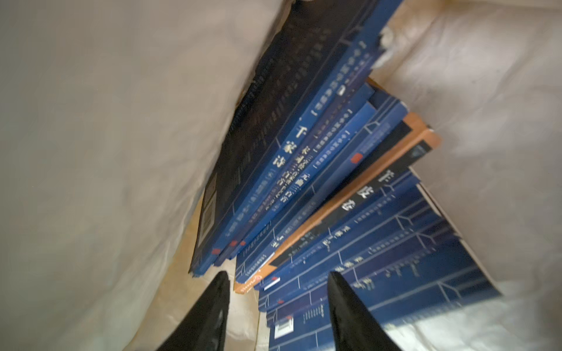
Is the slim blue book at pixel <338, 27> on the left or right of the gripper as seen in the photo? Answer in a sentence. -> To line up with the slim blue book at pixel <338, 27>, the gripper must shift right.
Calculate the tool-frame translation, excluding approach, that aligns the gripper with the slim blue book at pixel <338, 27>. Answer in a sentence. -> To center the slim blue book at pixel <338, 27> on the tool axis, the gripper moves 1.3in right and 4.2in up.
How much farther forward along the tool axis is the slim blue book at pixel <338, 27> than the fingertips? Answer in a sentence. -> The fingertips would draw even with the slim blue book at pixel <338, 27> after a forward move of 2.7in.
